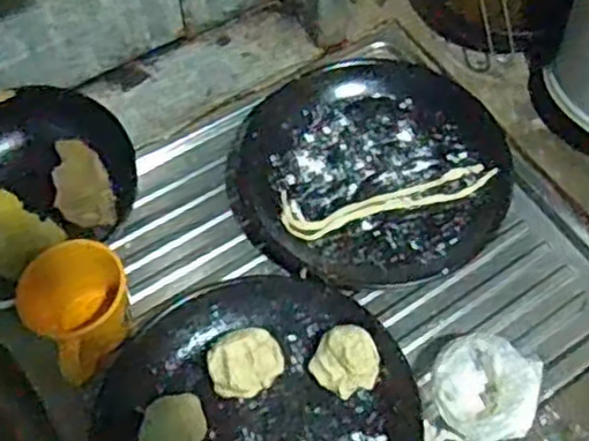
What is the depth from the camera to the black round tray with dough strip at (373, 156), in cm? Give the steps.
Opposite edges: (224, 176), (513, 175)
True size across the line of sight ~ 28.7 cm
Size in the image = sqrt((513 - 224)**2 + (176 - 175)**2) = 289 px
Focal length ~ 760 px
Distance = focal length * true size / size in the image = 760 * 28.7 / 289 = 75.5 cm
